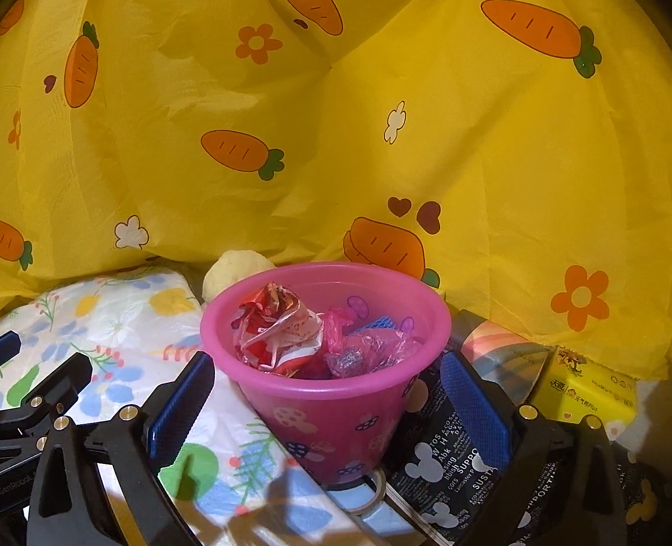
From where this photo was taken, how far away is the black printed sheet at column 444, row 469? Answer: 282 mm
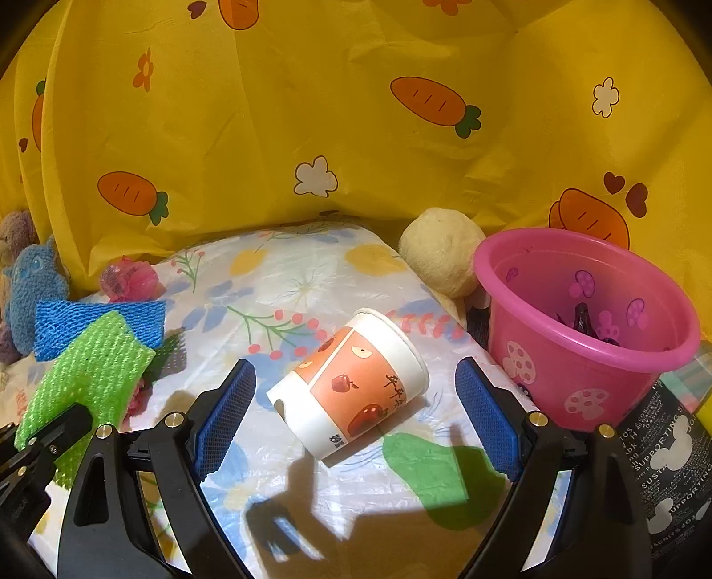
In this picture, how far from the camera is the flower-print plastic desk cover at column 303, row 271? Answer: 327 mm
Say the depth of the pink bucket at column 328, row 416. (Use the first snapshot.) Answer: 189 mm
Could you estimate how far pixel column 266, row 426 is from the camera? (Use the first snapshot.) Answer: 213 mm
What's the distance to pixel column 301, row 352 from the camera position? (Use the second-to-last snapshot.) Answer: 226 mm
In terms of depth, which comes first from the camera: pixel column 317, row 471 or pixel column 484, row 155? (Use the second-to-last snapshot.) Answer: pixel column 317, row 471
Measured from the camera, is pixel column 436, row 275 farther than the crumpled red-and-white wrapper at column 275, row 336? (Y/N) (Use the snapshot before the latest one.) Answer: Y
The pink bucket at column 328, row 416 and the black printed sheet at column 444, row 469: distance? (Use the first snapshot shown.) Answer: 240 mm
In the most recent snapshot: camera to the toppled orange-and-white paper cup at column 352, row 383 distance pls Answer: 138 mm
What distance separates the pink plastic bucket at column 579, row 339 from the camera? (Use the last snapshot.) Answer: 109 mm
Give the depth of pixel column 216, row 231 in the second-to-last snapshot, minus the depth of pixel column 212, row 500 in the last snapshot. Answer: 376 mm
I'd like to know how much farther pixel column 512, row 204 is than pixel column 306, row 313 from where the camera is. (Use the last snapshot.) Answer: 181 mm
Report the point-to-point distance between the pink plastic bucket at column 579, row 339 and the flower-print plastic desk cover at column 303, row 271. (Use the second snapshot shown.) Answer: 288 mm
